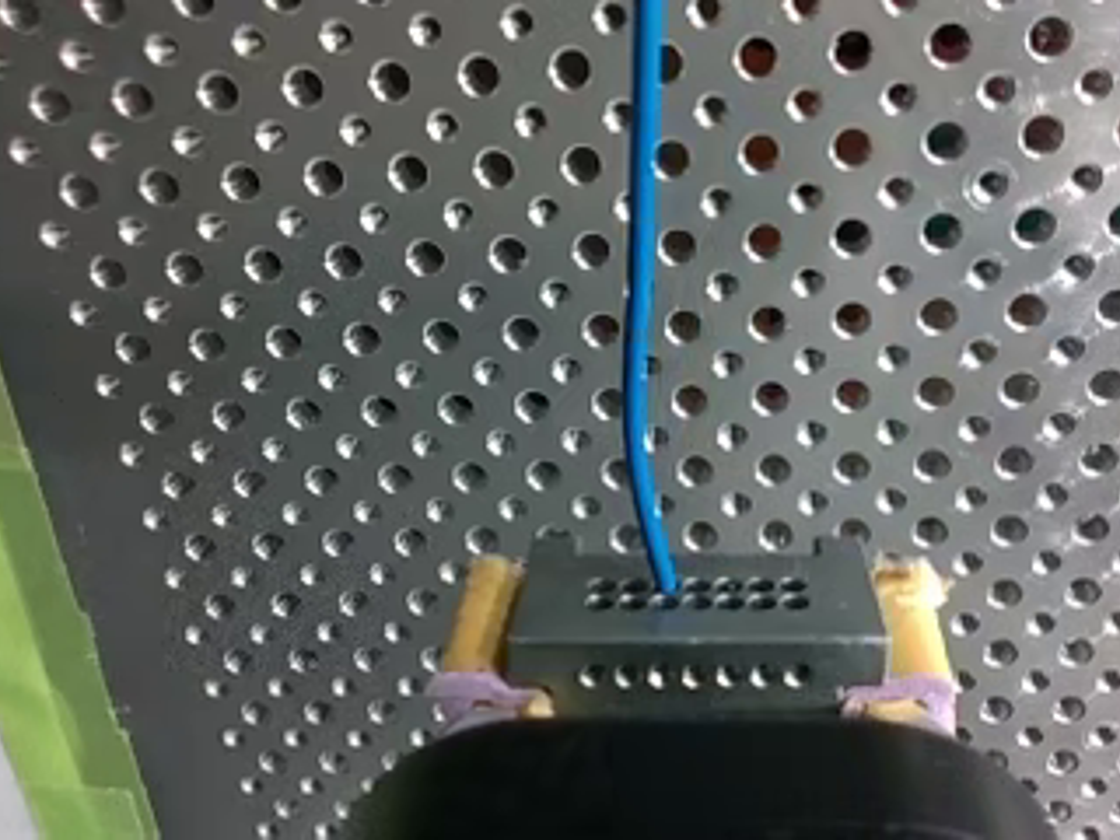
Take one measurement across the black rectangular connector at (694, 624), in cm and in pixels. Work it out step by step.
Actual span ≈ 4.1 cm
Opposite edges: (509, 624), (880, 624)
Apparent span = 880 - 509 = 371 px
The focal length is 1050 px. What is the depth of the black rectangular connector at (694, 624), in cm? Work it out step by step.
Depth = focal length * actual span / apparent span = 1050 * 4.1 / 371 = 11.6 cm
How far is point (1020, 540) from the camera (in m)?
0.275
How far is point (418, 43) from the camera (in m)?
0.227
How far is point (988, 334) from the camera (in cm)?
24.8
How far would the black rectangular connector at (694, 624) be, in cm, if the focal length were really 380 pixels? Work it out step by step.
Depth = focal length * actual span / apparent span = 380 * 4.1 / 371 = 4.2 cm
